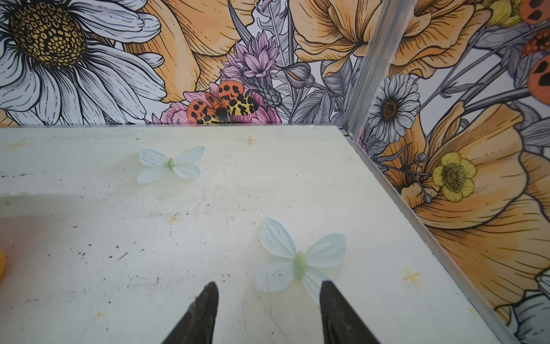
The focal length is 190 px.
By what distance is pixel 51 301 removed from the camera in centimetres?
16.9

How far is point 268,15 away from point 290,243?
36.0 centimetres

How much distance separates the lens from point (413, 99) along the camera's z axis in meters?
0.340

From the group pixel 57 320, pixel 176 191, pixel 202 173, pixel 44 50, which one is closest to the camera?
pixel 57 320

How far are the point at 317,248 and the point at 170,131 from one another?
0.314 m

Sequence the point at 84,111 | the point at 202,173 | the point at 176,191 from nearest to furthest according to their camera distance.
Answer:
the point at 176,191
the point at 202,173
the point at 84,111

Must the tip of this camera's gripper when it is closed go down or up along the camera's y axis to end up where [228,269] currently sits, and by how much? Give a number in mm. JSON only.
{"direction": "down", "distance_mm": 39}

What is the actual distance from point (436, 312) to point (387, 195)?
0.145m

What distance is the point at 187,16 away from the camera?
0.322 meters

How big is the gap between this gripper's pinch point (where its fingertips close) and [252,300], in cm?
10.9

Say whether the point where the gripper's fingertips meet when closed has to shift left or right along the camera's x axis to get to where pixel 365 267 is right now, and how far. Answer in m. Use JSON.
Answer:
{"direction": "right", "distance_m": 0.108}

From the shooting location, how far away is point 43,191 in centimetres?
24.8

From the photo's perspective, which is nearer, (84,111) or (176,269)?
(176,269)

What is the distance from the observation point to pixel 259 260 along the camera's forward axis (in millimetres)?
211

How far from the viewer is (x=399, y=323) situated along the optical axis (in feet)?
0.602

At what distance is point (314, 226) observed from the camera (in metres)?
0.247

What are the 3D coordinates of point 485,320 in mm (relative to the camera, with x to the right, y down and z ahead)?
(216, 133, 192)

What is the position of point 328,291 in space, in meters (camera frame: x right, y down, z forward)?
(0.025, 0.046, 0.083)

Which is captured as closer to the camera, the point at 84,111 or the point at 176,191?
the point at 176,191

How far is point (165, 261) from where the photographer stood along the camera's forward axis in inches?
7.94

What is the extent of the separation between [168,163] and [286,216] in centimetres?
20.0

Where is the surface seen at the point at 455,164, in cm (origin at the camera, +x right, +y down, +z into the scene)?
(27.0, -2.0, 28.1)

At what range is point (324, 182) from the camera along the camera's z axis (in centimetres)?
30.5

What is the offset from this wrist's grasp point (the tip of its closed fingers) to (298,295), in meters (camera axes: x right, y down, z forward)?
(0.028, 0.058, 0.096)

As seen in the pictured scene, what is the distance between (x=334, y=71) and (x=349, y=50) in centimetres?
4.4

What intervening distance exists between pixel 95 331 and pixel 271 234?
0.569 feet

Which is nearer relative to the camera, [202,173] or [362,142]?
[202,173]
